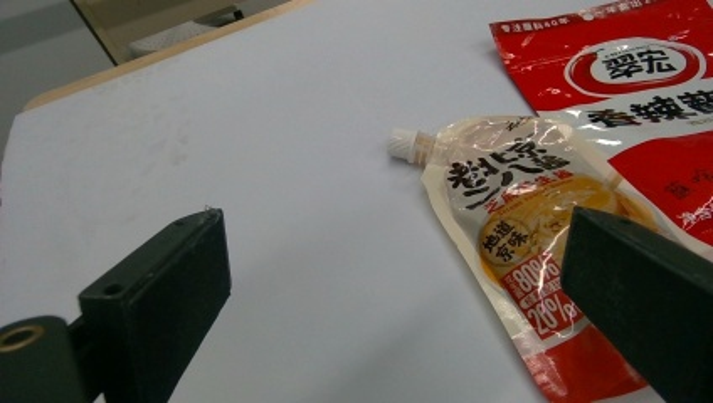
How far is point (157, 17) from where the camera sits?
47.89 inches

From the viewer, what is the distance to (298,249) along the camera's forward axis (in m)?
0.20

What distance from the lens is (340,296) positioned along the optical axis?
0.17m

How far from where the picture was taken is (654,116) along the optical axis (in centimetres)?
21.5

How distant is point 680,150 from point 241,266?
0.23 m

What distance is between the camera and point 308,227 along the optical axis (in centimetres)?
20.5

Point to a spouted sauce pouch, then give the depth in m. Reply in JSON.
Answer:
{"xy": [513, 244], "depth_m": 0.164}

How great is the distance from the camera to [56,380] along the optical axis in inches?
1.85

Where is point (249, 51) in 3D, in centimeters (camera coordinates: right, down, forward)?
(-10.8, -15.2, 36.7)

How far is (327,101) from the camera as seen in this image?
0.941 feet

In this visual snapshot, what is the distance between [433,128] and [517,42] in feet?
0.37

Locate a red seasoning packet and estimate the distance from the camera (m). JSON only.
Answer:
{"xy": [639, 93], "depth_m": 0.231}

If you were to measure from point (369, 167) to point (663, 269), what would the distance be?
174 mm

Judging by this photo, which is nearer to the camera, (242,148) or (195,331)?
(195,331)

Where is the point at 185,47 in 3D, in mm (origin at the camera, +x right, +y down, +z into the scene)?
(-211, -190, 448)

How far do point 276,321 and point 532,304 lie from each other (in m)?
0.11

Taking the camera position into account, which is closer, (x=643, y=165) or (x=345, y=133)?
(x=643, y=165)

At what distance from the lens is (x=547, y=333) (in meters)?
0.14

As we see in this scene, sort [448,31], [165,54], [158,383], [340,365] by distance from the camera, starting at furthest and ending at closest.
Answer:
[165,54]
[448,31]
[340,365]
[158,383]
